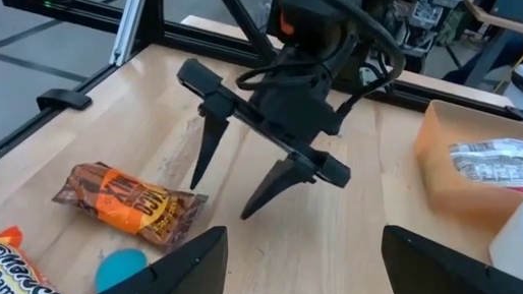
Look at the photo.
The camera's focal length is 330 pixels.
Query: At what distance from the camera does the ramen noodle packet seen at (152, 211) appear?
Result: approximately 30.5 centimeters
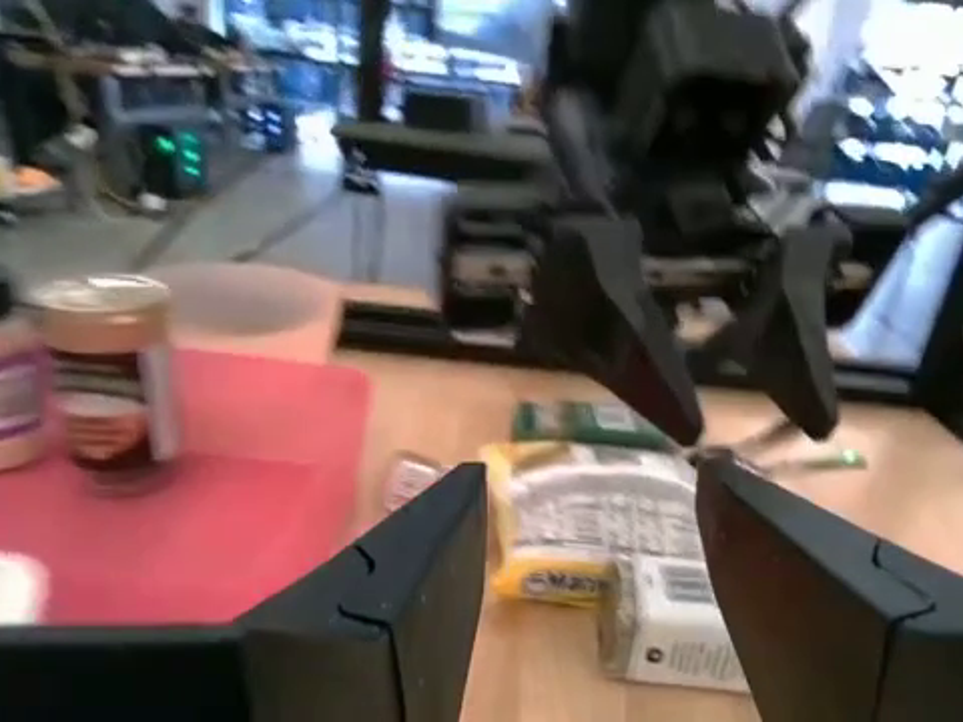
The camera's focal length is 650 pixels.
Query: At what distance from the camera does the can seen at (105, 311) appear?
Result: approximately 32.2 centimeters
